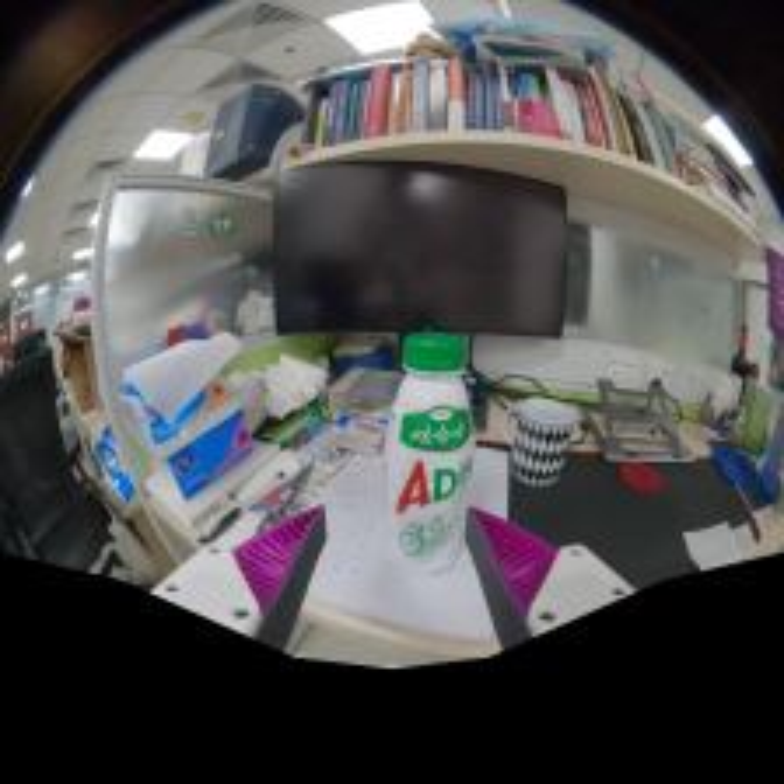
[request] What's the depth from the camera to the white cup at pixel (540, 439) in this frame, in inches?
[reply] Roughly 13.3 in.
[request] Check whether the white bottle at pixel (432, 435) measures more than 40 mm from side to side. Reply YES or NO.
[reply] YES
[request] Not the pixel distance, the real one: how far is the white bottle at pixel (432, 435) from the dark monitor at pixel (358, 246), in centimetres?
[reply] Roughly 41.5 cm.
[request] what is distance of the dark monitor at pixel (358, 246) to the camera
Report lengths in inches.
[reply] Roughly 19.1 in.
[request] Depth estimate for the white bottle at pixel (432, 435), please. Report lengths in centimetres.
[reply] 18.4 cm, roughly.
